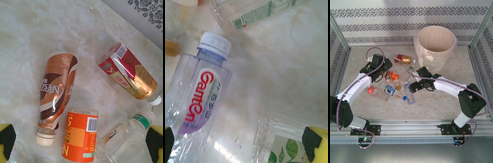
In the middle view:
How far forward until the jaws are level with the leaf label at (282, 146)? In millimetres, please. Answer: 35
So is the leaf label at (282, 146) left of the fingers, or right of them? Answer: right
